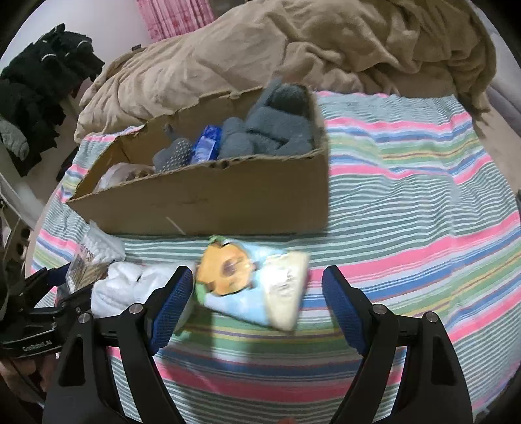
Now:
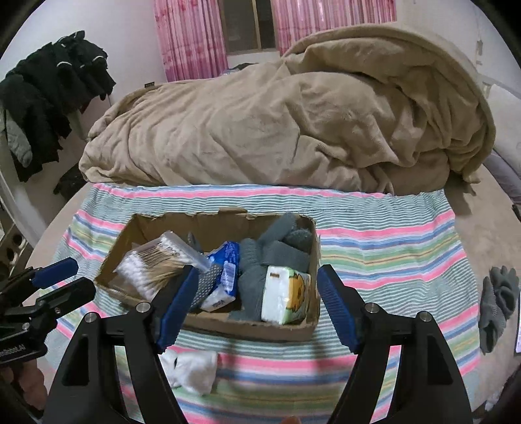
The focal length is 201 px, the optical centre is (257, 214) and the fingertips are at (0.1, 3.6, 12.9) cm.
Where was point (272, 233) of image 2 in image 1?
[258, 104]
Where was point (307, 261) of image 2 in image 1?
[305, 124]
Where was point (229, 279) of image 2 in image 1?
[206, 151]
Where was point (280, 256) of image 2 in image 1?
[268, 120]
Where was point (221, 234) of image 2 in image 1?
[203, 123]
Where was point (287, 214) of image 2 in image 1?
[273, 82]
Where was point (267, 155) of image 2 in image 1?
[255, 63]
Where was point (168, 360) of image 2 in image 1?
[131, 279]
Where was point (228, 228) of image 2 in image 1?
[211, 117]
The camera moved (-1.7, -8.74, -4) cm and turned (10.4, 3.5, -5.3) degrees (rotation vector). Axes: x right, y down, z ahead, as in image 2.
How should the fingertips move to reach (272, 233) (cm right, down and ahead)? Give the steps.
Match in image 1: (258, 104)
Lens distortion: too large to triangulate
Estimated depth ≈ 21.3 cm
Right of the camera = (x − centre x) × depth ÷ focal length = (272 − 257) × 21.3 ÷ 201 = 1.6 cm
Down from the camera = (y − centre y) × depth ÷ focal length = (233 − 214) × 21.3 ÷ 201 = 2.0 cm
Offset = (right, down, depth) − fingertips = (1.6, 2.0, 21.3) − (0.1, 3.6, 12.9) = (1.5, -1.6, 8.4) cm
Between the fingers? no
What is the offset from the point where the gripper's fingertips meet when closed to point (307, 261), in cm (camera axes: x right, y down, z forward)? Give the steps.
Match in image 1: (305, 124)
Lens distortion: too large to triangulate
Estimated depth ≈ 20.1 cm
Right of the camera ≈ 5.2 cm
Down from the camera ≈ 4.9 cm
Offset = (right, down, depth) − fingertips = (5.2, 4.9, 20.1) − (0.1, 3.6, 12.9) = (5.1, 1.3, 7.2) cm
Between the fingers? no
